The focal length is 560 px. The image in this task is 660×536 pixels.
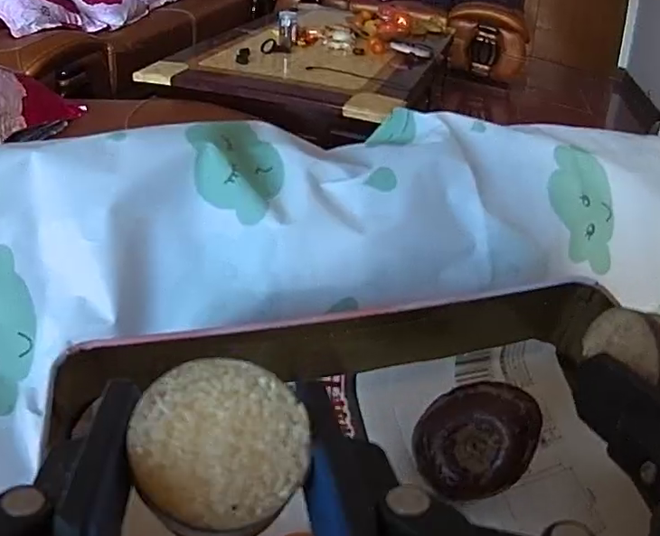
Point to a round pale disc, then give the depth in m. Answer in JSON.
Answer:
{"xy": [217, 447], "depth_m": 0.094}

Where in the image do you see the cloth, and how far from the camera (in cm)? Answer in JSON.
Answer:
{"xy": [139, 227], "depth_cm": 20.6}

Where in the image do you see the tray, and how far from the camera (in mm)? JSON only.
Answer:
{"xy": [320, 341], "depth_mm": 181}

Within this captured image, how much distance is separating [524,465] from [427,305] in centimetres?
6.3

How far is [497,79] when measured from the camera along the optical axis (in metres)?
3.103

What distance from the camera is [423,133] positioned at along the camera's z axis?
0.860 feet

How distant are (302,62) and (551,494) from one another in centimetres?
163.7

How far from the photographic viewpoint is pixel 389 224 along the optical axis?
22.2 centimetres

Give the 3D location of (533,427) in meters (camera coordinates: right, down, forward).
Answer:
(0.067, 0.050, 0.164)

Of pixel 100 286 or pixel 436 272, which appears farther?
pixel 436 272

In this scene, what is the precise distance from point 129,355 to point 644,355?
0.476 feet

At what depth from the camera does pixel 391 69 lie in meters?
1.667

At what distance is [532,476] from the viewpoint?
183mm

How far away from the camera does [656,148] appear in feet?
0.966

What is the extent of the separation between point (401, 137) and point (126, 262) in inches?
6.00

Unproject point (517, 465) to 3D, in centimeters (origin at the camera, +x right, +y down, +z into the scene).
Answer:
(6.2, 6.2, 16.3)

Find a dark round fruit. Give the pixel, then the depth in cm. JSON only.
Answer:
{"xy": [476, 451], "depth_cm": 16.5}

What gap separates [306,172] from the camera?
229 mm

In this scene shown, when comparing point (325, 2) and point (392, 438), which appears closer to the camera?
point (392, 438)

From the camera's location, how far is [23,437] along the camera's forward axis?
17.0cm

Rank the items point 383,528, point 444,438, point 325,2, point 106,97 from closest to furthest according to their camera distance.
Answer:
1. point 383,528
2. point 444,438
3. point 106,97
4. point 325,2
